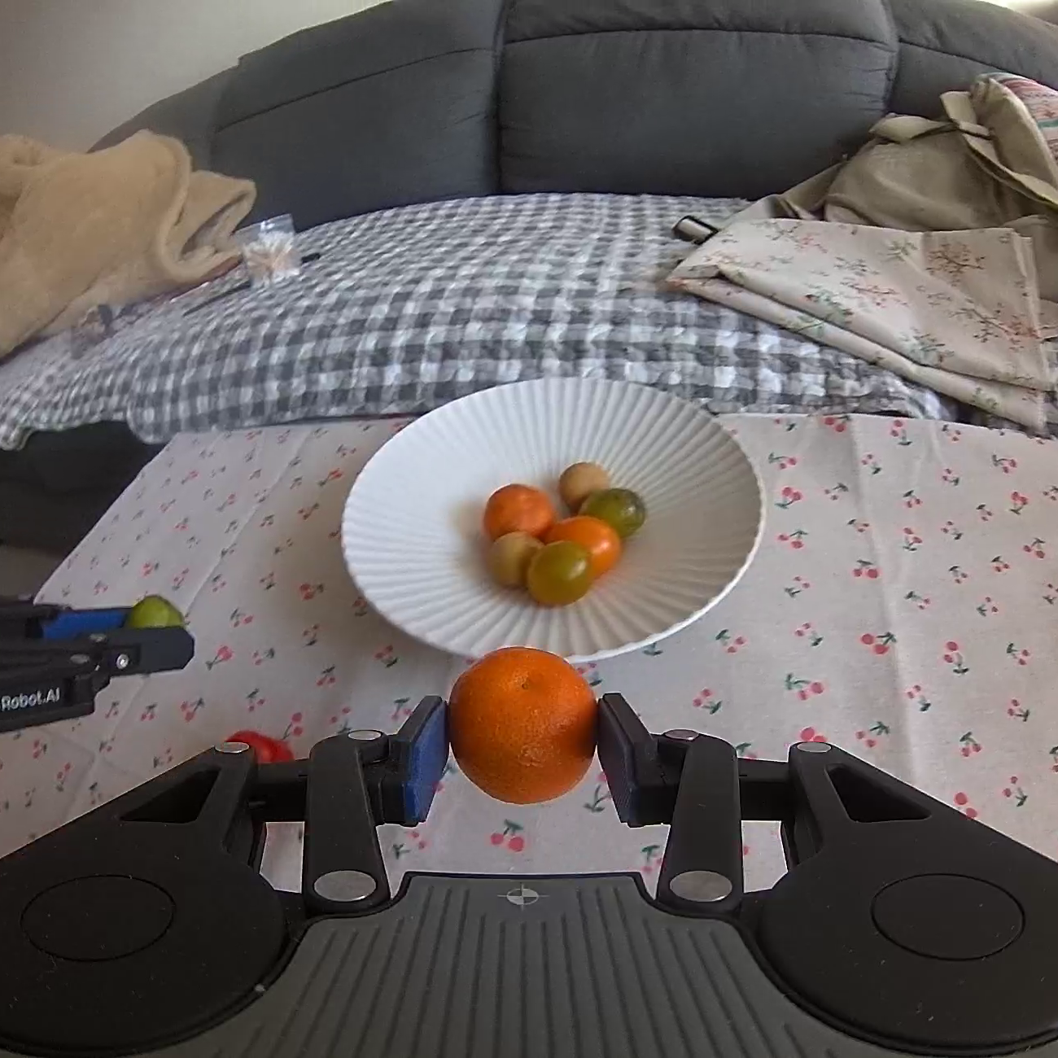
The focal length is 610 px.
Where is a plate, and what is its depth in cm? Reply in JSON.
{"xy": [426, 481], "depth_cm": 34.9}
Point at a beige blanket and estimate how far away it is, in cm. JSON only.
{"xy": [60, 245], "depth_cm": 79.2}
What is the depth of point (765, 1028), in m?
0.037
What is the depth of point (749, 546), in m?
0.262
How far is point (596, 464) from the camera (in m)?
0.357
